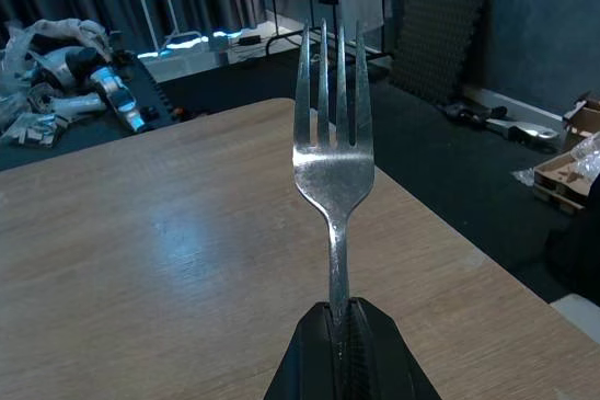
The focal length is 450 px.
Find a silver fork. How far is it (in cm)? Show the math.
Pixel: (334, 174)
Edges: (295, 180), (372, 180)
Apparent span = 372 - 295 = 77 px
Real span ≈ 2.2 cm
Distance from the camera = focal length × real span / apparent span = 450 × 2.2 / 77 = 12.9 cm
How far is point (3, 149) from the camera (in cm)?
128.0
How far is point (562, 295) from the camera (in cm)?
117.7
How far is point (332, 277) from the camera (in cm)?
11.1
